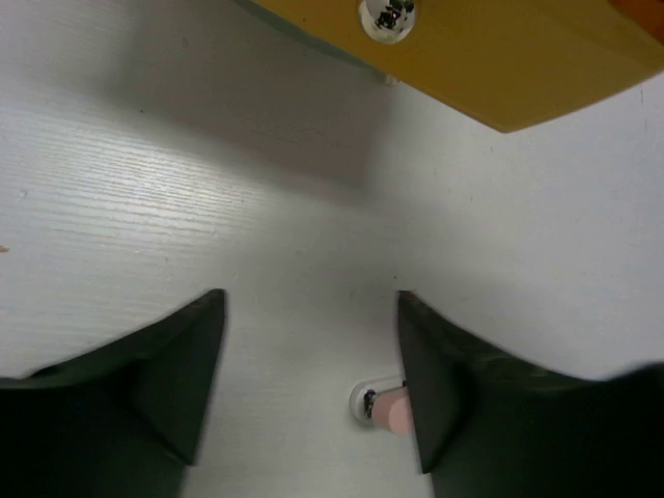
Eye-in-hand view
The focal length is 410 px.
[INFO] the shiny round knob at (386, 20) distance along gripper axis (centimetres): 6.6
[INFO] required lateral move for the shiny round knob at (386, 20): right
